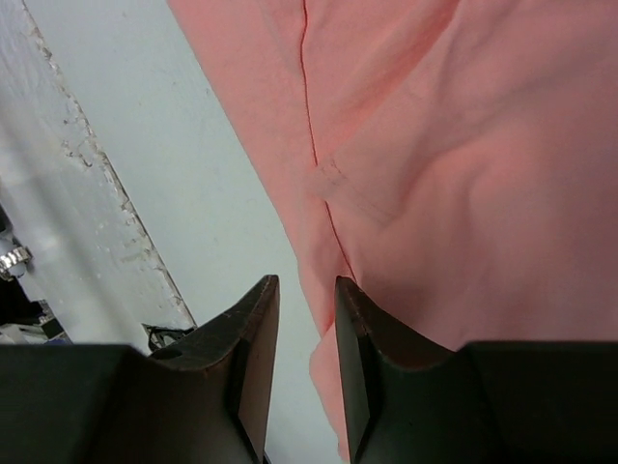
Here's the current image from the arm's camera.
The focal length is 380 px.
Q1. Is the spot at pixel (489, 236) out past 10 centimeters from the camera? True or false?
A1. true

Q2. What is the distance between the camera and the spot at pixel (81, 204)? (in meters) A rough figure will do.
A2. around 0.37 meters

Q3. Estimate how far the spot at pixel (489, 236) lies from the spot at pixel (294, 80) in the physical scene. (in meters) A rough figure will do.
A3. around 0.09 meters

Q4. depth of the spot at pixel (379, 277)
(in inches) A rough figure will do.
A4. around 6 inches

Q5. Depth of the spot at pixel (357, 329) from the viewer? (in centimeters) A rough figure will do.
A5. around 9 centimeters

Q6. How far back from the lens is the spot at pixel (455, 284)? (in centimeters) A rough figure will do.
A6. around 14 centimeters

